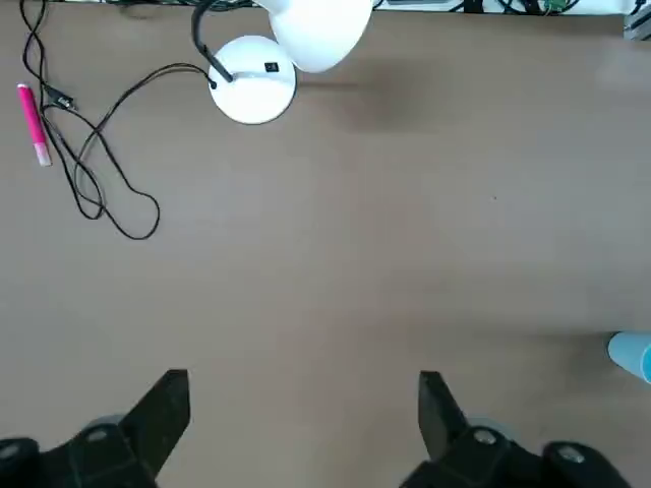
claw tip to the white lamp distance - 30.4 cm
